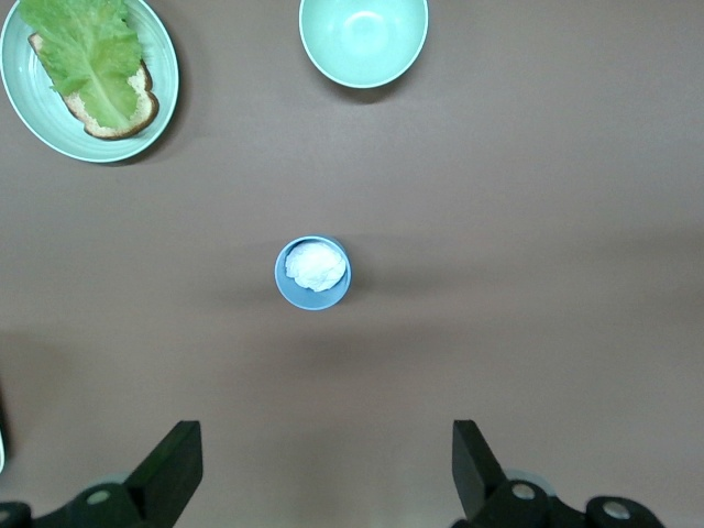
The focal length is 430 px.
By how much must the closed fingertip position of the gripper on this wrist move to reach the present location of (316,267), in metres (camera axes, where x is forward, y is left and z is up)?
(0.350, 0.037, 0.063)

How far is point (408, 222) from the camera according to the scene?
537mm

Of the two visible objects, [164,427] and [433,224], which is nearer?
[433,224]

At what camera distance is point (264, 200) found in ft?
1.750

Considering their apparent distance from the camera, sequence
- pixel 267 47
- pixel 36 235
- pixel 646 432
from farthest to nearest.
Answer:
pixel 646 432 → pixel 36 235 → pixel 267 47

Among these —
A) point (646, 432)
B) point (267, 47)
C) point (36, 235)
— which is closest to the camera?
point (267, 47)

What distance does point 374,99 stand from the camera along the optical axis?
50.8 centimetres

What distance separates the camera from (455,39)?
1.621 ft

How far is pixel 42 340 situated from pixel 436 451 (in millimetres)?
562

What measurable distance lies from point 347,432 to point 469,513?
500mm

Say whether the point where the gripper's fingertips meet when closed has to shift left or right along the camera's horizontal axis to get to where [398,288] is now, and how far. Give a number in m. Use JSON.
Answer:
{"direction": "right", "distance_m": 0.066}

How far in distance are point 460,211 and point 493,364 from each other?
8.34 inches

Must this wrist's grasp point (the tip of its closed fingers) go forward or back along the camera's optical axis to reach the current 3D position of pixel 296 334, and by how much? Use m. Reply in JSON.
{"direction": "forward", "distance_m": 0.404}

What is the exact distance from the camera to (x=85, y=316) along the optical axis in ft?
1.851

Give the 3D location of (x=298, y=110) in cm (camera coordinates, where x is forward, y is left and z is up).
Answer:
(51.1, 6.8, 19.0)

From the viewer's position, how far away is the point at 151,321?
1.854ft

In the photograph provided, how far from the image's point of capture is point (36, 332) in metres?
0.569

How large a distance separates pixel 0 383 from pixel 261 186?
45.8cm

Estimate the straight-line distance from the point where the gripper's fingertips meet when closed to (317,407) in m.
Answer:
0.445

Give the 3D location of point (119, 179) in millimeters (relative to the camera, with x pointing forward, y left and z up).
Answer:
(529, 295, 111)

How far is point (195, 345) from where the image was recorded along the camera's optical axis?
572mm

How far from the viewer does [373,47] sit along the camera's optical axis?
0.489 m

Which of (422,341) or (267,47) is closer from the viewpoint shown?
(267,47)

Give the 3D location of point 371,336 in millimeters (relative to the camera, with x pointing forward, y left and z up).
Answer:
(567, -21, -89)

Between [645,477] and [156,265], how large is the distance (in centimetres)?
74.1
